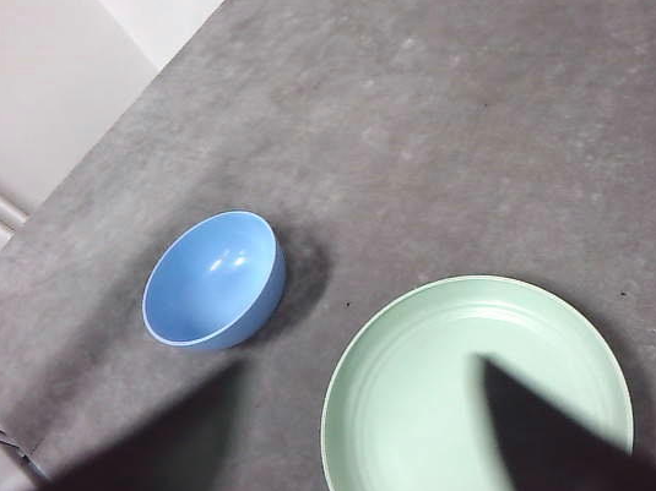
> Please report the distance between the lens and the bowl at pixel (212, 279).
534 mm.
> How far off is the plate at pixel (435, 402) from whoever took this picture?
380 mm.
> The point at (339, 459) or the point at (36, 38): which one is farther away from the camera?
The point at (36, 38).
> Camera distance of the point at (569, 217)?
417 mm.
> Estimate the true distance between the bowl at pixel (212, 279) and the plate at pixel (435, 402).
252 mm.
